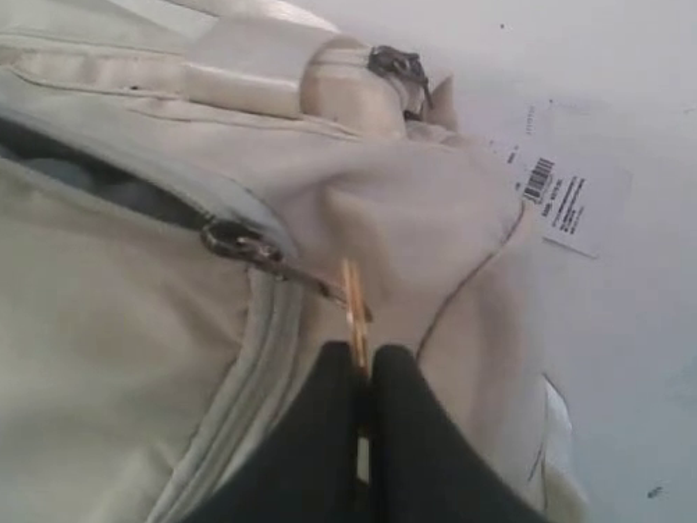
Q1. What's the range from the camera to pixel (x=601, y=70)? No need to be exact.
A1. 0.36 meters

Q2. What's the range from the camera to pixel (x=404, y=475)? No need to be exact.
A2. 0.08 meters

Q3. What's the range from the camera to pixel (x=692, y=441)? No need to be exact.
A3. 0.31 meters

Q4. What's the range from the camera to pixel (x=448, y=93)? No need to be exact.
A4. 0.37 meters

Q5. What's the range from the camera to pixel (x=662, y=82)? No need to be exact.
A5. 0.35 meters

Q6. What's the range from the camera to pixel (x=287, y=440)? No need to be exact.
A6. 0.09 meters

